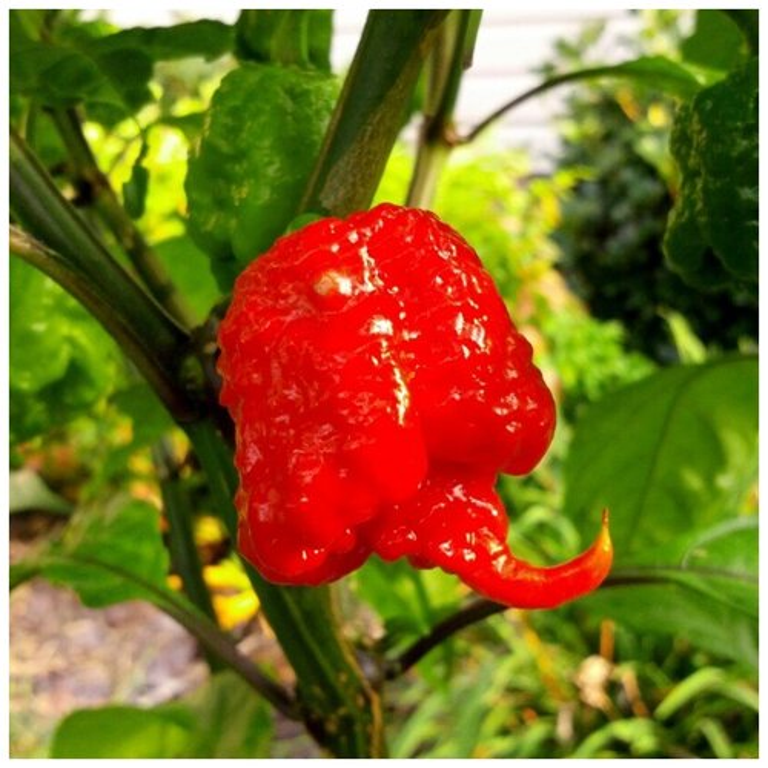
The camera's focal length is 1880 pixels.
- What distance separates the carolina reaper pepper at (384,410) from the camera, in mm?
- 183 mm
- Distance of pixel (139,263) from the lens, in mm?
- 246 mm
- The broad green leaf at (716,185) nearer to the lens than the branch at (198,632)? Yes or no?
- Yes
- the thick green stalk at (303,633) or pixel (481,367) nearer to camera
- Pixel (481,367)
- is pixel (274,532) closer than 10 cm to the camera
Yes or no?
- No
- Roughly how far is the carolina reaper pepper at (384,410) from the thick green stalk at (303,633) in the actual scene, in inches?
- 2.3 in
